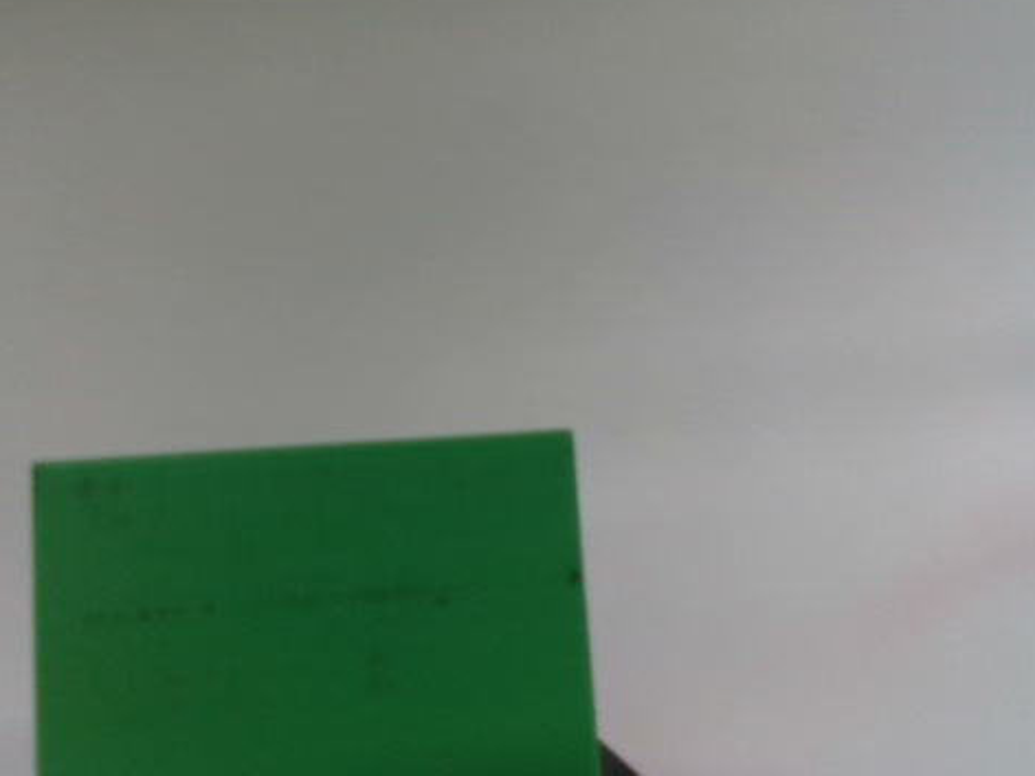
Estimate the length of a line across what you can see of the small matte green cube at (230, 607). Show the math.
Physical span ≈ 5.1 cm
Opposite edges: (36, 610), (585, 603)
Apparent span = √((585 − 36)² + (610 − 603)²) = 549 px
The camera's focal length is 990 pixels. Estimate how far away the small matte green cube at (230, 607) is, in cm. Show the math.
Distance = focal length × physical span / apparent span = 990 × 5.1 / 549 = 9.2 cm
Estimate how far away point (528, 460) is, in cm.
9.6
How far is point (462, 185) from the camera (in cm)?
32.9
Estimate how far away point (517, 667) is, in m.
0.093
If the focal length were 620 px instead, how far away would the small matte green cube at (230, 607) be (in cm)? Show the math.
Distance = focal length × physical span / apparent span = 620 × 5.1 / 549 = 5.8 cm
